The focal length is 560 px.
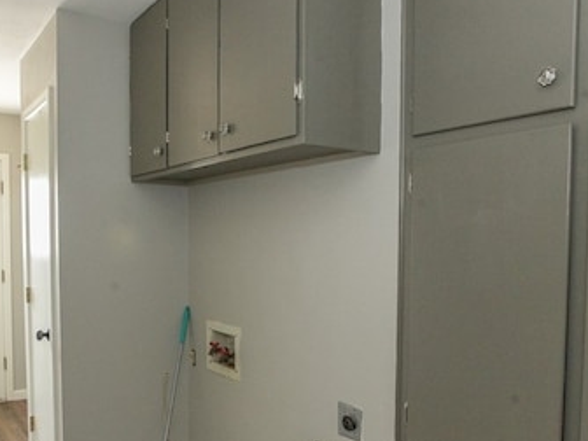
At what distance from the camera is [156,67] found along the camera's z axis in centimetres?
249

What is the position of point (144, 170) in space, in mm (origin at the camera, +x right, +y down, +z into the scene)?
(-697, -227, 2581)

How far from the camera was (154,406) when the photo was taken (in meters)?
2.78

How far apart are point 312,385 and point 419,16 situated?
49.7 inches

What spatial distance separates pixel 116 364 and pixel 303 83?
172 centimetres

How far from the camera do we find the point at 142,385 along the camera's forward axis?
2731 millimetres

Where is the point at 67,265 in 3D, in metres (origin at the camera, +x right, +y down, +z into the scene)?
(-1.06, 0.21, 2.53)

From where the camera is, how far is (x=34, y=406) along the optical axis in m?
3.03

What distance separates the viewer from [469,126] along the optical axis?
1.52 m

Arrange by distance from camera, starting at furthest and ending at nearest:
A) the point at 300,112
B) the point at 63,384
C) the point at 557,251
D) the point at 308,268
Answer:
the point at 63,384
the point at 308,268
the point at 300,112
the point at 557,251

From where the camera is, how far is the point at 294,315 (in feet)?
7.01

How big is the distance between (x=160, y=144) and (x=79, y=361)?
1087 mm

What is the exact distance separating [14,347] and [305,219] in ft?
11.7

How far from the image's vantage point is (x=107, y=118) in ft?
8.80

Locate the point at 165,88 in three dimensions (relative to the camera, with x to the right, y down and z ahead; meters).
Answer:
(-0.55, -0.56, 2.41)

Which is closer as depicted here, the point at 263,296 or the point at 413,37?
the point at 413,37

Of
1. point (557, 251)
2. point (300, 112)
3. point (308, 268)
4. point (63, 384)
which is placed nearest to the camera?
point (557, 251)

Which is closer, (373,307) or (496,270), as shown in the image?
(496,270)

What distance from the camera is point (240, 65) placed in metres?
1.93

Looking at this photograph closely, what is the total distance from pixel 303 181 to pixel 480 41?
0.81m

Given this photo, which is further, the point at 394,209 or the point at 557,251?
the point at 394,209

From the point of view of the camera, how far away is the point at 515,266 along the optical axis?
1.39 meters

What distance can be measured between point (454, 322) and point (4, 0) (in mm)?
2278
